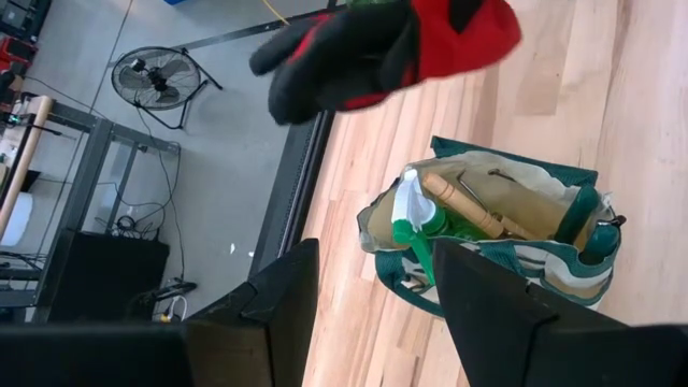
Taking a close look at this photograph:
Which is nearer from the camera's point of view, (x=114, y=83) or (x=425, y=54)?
(x=425, y=54)

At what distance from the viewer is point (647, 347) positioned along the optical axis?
0.038 meters

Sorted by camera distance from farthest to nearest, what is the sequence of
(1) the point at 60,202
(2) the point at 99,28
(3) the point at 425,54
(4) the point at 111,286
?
(2) the point at 99,28, (1) the point at 60,202, (4) the point at 111,286, (3) the point at 425,54

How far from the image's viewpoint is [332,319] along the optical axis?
1.673 ft

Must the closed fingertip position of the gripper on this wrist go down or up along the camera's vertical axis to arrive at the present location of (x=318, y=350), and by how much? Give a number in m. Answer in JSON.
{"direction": "down", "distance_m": 0.208}

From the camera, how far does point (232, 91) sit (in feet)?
7.667

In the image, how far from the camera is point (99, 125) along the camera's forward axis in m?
2.125

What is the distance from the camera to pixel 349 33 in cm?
18.3

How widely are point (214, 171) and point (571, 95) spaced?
2.154 m

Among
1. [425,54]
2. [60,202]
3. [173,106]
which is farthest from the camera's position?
[60,202]

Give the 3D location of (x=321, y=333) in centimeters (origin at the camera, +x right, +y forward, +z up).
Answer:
(-3.7, 51.5, -20.3)

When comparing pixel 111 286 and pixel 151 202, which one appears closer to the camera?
pixel 111 286

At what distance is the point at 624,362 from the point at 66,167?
14.241 ft

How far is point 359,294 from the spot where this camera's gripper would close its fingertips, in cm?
40.3

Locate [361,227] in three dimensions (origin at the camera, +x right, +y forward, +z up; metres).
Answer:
(0.014, 0.342, -0.030)

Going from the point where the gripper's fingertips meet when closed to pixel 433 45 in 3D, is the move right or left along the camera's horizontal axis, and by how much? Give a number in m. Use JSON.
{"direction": "right", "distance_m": 0.039}

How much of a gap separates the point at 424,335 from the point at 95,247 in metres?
2.196

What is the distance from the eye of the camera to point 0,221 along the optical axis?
5.939 ft

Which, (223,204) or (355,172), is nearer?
(355,172)

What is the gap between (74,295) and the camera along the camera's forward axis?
1889mm

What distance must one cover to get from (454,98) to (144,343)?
0.503m

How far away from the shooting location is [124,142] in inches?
92.87

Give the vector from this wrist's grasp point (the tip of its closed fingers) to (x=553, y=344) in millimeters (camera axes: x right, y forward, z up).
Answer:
(22, -56, -4)

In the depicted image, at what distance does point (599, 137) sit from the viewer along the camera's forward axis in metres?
0.372

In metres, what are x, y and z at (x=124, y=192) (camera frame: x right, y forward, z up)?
(-1.691, 2.620, 0.030)

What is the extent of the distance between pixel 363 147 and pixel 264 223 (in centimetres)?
139.4

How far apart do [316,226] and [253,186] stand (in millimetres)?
1502
